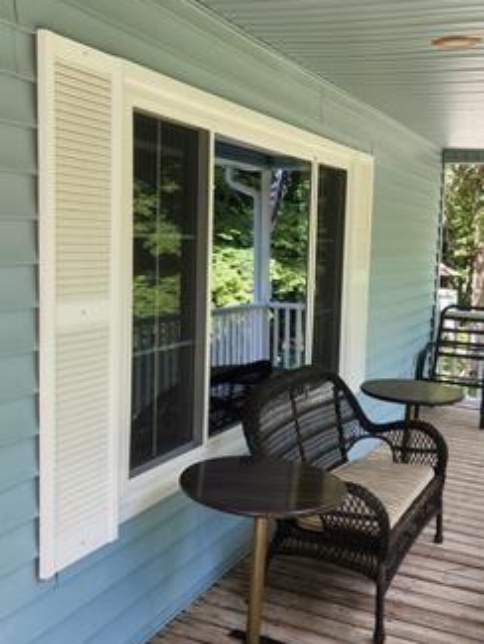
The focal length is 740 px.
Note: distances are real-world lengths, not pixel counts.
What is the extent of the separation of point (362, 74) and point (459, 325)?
16.6 feet

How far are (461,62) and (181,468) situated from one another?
2525mm

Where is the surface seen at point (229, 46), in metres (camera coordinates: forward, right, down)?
(3.32, -0.06, -1.23)

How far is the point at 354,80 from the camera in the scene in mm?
4366

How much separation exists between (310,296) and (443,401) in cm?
107

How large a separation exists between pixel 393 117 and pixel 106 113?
3734mm

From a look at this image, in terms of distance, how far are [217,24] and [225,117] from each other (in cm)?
39

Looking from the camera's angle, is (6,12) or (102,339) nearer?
(6,12)

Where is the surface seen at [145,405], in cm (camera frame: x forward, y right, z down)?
(300, -39, 34)

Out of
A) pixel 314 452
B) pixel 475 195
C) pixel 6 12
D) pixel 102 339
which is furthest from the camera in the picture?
pixel 475 195

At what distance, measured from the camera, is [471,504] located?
4.72 metres

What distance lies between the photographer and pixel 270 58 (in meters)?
3.71

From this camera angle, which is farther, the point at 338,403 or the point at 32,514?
the point at 338,403

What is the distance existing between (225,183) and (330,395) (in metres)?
3.96

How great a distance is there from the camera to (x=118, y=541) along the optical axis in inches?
107

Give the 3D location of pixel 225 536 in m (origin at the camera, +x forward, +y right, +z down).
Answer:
(3.61, -0.08, 1.05)

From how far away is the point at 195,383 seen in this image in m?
3.32

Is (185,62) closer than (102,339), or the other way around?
(102,339)

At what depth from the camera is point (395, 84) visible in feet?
14.5

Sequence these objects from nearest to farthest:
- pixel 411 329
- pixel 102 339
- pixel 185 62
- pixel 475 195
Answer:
pixel 102 339, pixel 185 62, pixel 411 329, pixel 475 195

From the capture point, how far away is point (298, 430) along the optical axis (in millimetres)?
3659

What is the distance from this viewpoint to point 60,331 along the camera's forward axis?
232cm

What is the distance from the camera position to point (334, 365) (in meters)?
5.13
